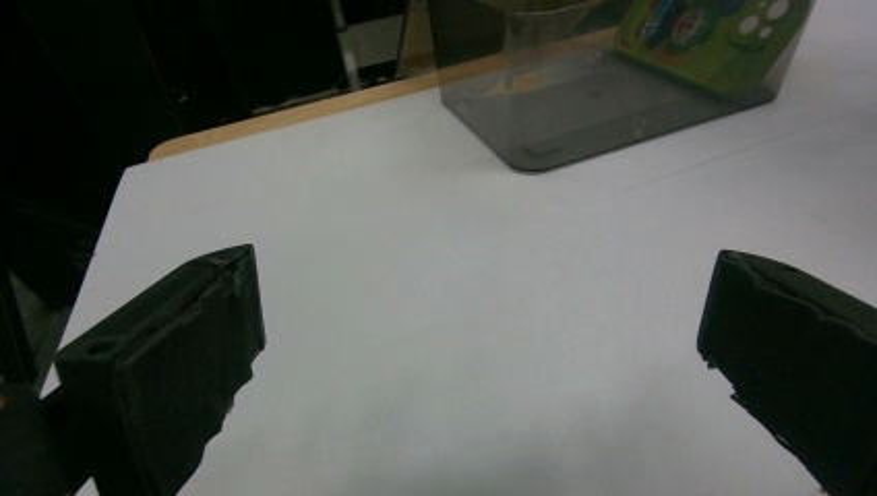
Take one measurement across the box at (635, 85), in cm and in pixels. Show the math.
Actual size ≈ 25.1 cm
Opposite edges: (441, 85), (778, 85)
Apparent size = 778 - 441 = 337 px
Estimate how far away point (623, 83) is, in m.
0.277
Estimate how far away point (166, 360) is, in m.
0.061
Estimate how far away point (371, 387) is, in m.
0.190
